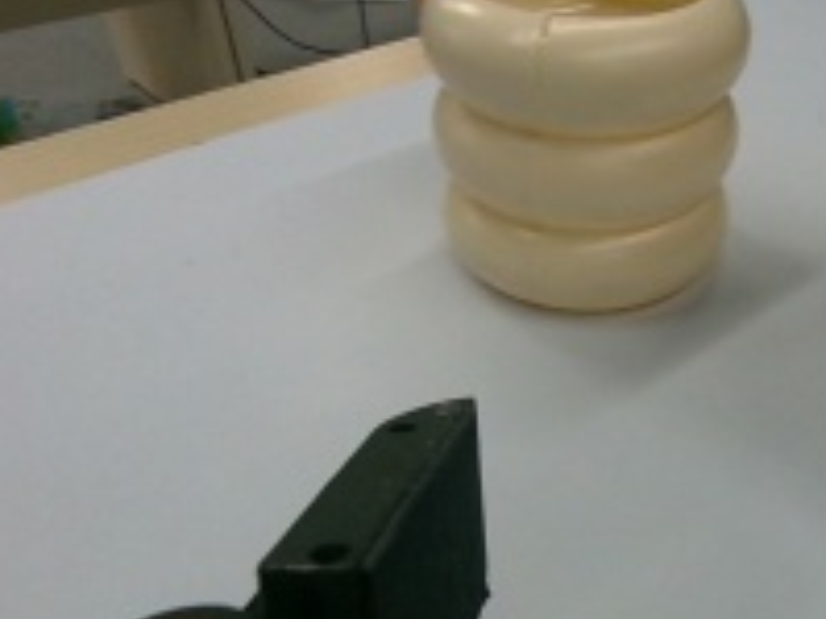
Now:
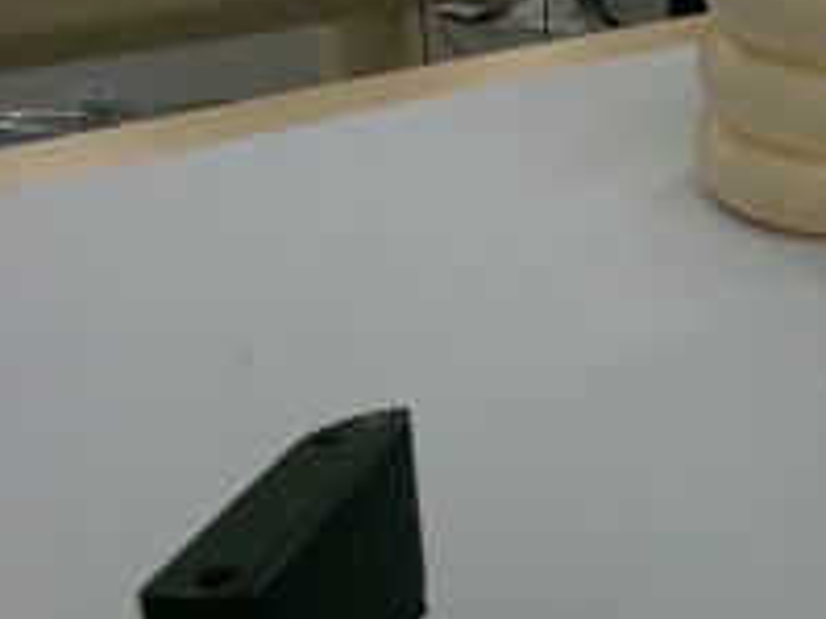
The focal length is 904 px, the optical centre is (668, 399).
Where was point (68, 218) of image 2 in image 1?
out of view
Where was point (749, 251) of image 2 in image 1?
[512, 338]
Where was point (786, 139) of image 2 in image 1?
[537, 215]
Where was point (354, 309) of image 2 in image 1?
[25, 472]
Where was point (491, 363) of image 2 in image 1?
[192, 532]
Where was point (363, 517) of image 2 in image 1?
on the gripper
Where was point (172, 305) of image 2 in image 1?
out of view
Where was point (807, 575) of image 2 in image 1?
out of view
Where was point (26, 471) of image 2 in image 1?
out of view
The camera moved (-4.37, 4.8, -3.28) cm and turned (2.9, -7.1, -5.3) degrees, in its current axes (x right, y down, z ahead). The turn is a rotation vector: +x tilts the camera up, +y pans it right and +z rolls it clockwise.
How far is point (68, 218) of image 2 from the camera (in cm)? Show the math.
Match in image 1: out of view, so can't triangulate
Depth by eye ~ 33.3 cm
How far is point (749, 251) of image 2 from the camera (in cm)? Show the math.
Match in image 1: (512, 338)
Lens distortion: small
Without the rotation = (512, 338) rotated by (-2.9, 7.1, 5.3) degrees = (630, 376)
Shift in y = 376 - 251 = 125 px
Pixels from centre = 376 - 399 = -23 px
Depth = (focal length * move down - pixels from centre * move ahead) / shift = (904 * 4.8 - (-23) * (-3.28)) / 125 = (4339.2 - 75.44) / 125 = 4263.76 / 125 = 34.1 cm
